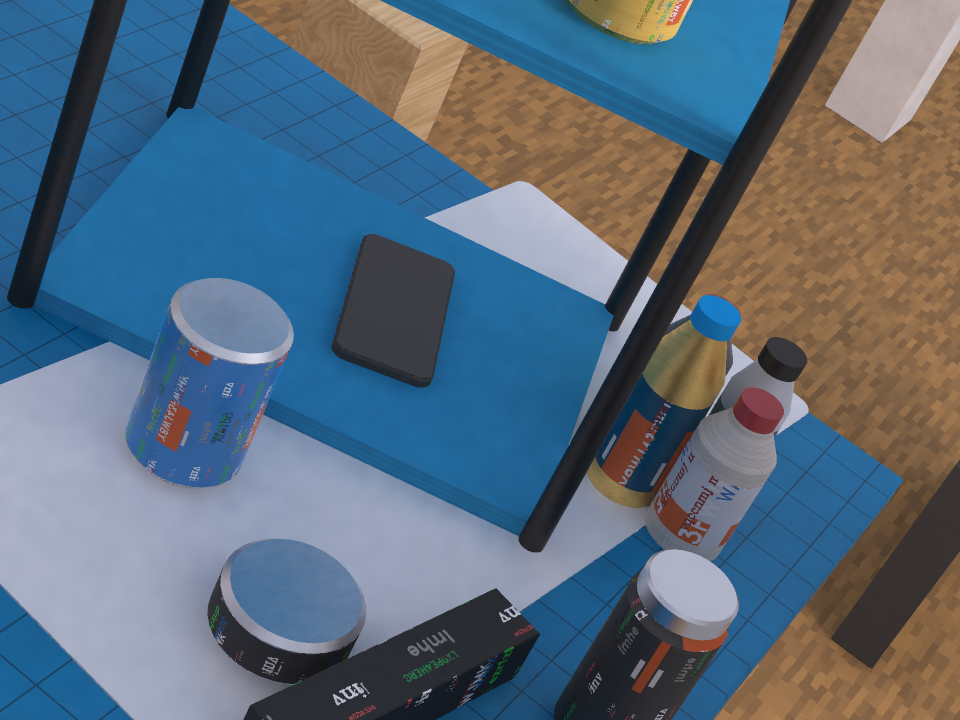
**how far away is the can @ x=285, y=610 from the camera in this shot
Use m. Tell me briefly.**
The can @ x=285, y=610 sits 1.05 metres from the camera.

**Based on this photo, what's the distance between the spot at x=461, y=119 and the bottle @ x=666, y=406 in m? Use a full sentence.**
The actual distance between the spot at x=461, y=119 and the bottle @ x=666, y=406 is close to 1.92 metres.

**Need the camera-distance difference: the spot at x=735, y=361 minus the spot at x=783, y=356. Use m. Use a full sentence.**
The additional distance from the camera to the spot at x=735, y=361, beyond the spot at x=783, y=356, is 0.22 metres.

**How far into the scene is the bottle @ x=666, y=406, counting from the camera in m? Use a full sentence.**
Looking through the camera, the bottle @ x=666, y=406 is about 1.24 metres away.

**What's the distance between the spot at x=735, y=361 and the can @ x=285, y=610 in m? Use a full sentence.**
The straight-line distance between the spot at x=735, y=361 and the can @ x=285, y=610 is 0.54 metres.

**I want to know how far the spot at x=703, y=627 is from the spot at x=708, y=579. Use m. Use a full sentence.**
The segment joining the spot at x=703, y=627 and the spot at x=708, y=579 has a length of 0.04 metres.

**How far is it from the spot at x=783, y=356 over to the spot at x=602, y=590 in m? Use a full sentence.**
From the spot at x=783, y=356 to the spot at x=602, y=590 it is 0.20 metres.

